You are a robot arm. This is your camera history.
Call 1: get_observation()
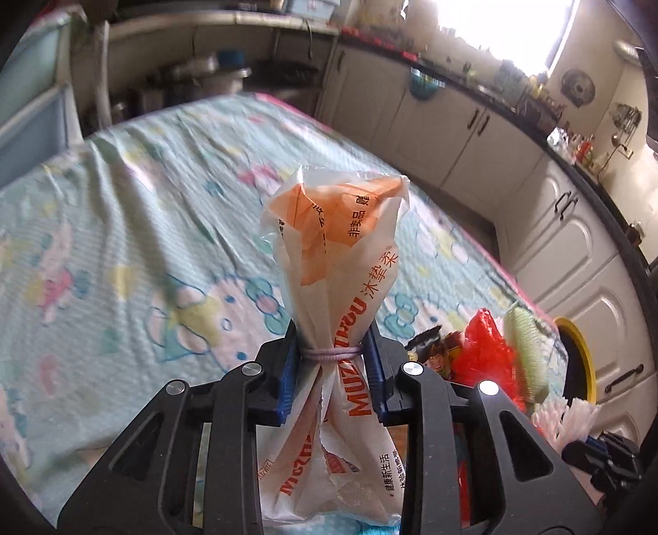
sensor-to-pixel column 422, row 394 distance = 2.5 inches.
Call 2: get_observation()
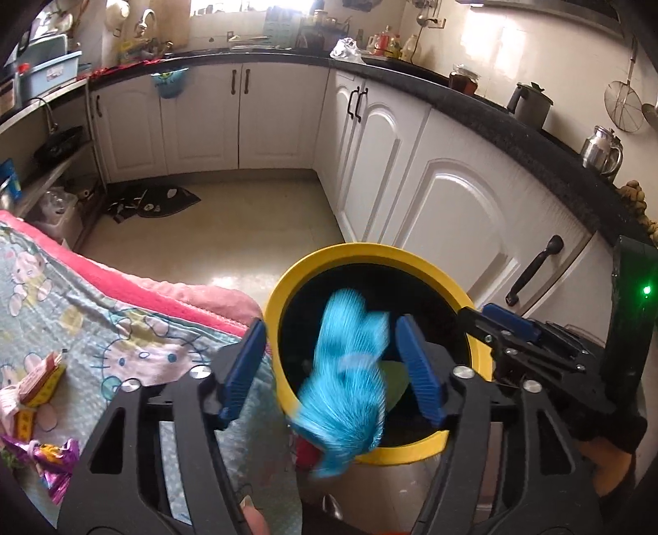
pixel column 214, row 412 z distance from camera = 2.4 inches.
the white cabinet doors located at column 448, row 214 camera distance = 16.8 inches.
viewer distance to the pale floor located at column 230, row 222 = 43.7 inches.
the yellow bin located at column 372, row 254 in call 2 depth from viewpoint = 13.3 inches.
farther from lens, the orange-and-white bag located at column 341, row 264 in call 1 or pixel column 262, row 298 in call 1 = Pixel column 262, row 298 in call 1.
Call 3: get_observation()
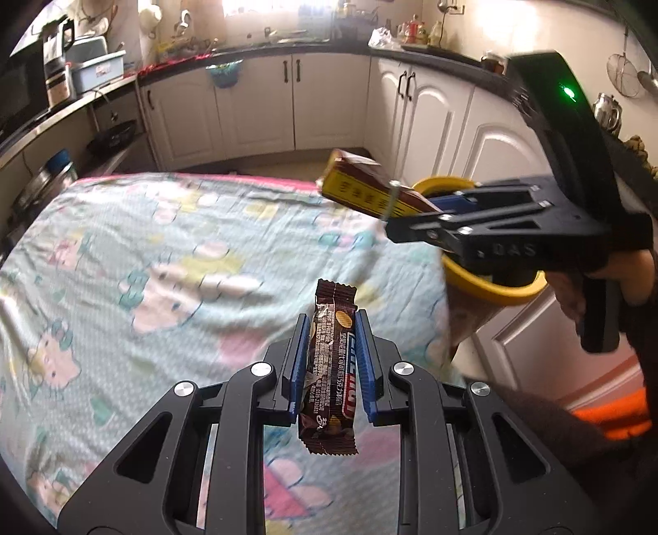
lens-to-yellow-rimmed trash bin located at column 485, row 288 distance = 10.3 inches.
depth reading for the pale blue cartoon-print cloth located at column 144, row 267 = 8.0 inches.
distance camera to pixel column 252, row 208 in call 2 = 47.5 inches.
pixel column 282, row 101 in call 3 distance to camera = 44.8 inches.
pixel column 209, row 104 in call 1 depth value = 15.4 inches.
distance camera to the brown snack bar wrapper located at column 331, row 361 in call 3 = 3.9 inches.
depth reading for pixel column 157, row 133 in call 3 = 42.2 inches.
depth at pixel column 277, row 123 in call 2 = 44.1 inches.
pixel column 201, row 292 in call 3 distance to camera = 7.5 inches.
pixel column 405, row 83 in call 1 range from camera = 40.1 inches.
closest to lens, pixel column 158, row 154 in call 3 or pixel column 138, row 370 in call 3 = Pixel column 138, row 370 in call 3.
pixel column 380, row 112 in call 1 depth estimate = 46.9 inches.
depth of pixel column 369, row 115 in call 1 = 48.4 inches.
